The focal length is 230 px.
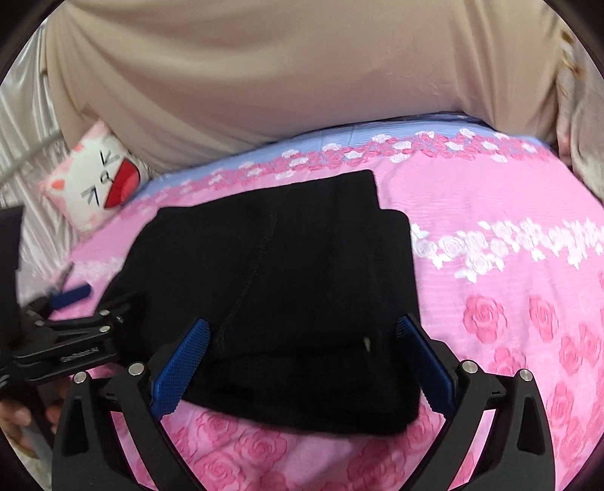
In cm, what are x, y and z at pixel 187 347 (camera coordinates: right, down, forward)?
(-5.1, 4.1, 8.7)

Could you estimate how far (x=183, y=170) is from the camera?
646mm

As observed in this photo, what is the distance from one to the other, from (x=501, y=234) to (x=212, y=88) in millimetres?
538

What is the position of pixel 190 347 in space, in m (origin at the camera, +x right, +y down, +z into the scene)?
(-0.051, 0.042, 0.090)

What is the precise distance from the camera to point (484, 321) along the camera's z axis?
0.382 ft

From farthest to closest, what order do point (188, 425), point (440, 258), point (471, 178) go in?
point (471, 178), point (440, 258), point (188, 425)

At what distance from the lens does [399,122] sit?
1.398ft

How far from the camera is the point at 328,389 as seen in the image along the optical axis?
9.4 cm

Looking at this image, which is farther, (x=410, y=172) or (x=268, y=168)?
(x=268, y=168)

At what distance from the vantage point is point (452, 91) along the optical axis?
1.039 feet

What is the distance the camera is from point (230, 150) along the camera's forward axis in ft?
1.824

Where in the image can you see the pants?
[302, 277]

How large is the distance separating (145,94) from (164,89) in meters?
0.099

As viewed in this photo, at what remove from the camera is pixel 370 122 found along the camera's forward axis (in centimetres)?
44.7

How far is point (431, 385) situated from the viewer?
0.069 meters

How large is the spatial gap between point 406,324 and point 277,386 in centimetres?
6.9

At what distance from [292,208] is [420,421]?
167 millimetres

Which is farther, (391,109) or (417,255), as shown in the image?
(391,109)
